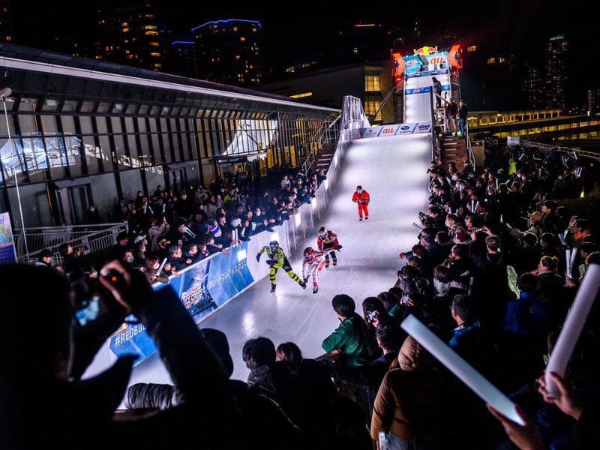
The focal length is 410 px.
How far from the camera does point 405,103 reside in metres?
33.8

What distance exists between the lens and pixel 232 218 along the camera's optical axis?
1170 cm

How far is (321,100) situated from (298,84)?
4.13m

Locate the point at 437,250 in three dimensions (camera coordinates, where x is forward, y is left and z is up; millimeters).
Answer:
(7566, -2556, -467)

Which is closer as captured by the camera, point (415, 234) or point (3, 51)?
point (3, 51)

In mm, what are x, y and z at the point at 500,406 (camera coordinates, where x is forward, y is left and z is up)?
(1114, -549, -495)

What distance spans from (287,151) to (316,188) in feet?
65.8

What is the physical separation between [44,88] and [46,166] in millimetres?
2589

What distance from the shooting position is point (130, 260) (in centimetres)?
733

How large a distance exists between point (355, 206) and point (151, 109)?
10818 mm

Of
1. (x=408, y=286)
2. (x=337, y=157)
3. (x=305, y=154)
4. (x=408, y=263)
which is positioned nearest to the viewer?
(x=408, y=286)

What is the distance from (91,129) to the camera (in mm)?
16172

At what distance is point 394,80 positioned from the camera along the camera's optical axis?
49.2 m

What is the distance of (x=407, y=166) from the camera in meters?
19.6

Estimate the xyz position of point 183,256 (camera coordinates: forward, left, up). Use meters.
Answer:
(8.58, 2.46, -0.66)

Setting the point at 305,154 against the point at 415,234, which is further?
the point at 305,154

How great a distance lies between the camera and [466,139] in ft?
68.6

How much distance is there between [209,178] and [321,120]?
25027 millimetres

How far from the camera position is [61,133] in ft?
48.3

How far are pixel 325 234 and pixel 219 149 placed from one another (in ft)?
53.6

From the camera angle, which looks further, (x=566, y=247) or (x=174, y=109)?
(x=174, y=109)

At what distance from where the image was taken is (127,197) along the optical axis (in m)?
17.9

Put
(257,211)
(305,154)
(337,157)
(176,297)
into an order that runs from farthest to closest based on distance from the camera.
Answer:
(305,154) > (337,157) > (257,211) > (176,297)
